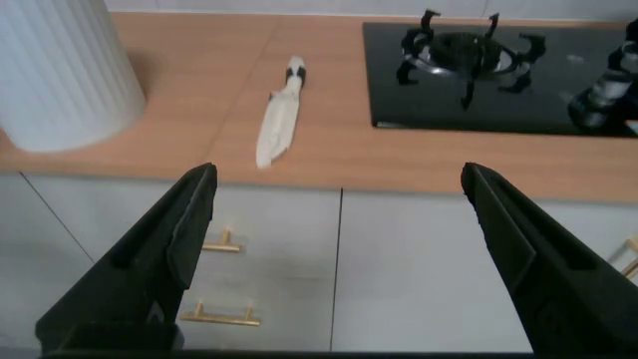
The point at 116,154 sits 359 millimetres from the camera.
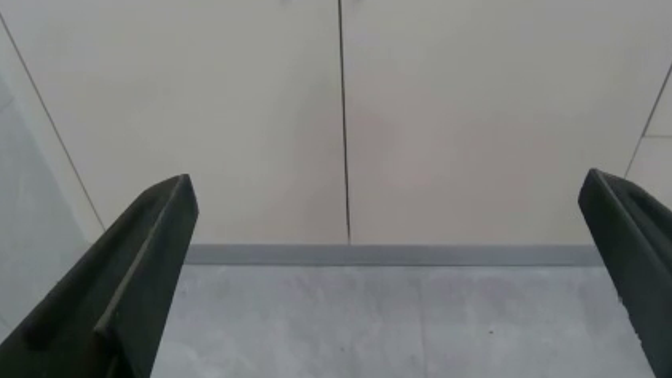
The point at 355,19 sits 631 millimetres from the camera.
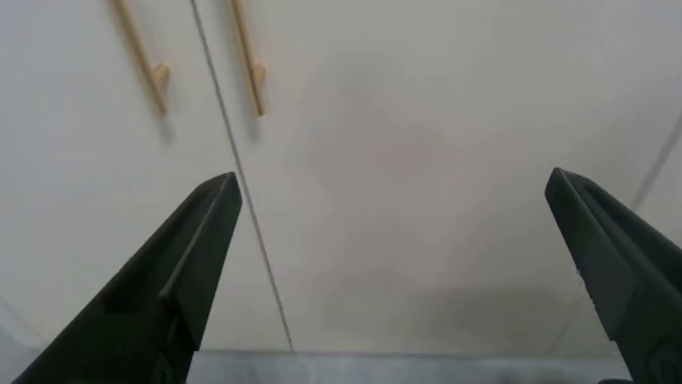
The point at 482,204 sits 415 millimetres from the camera.
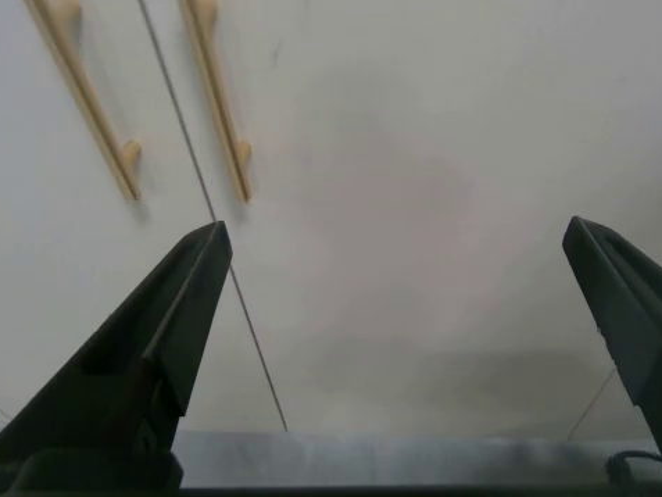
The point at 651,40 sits 250 millimetres from the camera.
